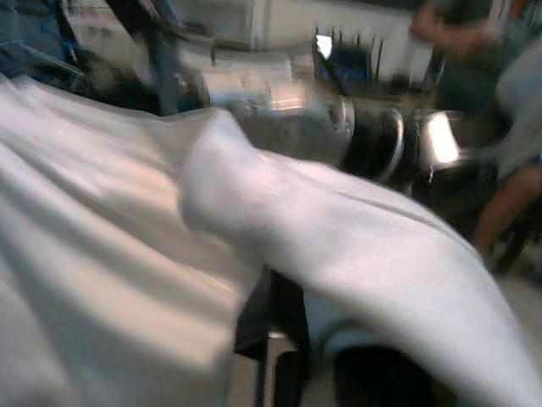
Relative to the camera, the spot at pixel (157, 259) sits at a depth of 10cm.
The z-distance from the camera to the spot at pixel (154, 264) is 10cm.
In terms of distance to the camera, between the spot at pixel (170, 312) and the spot at pixel (499, 339) the larger belongs to the spot at pixel (170, 312).
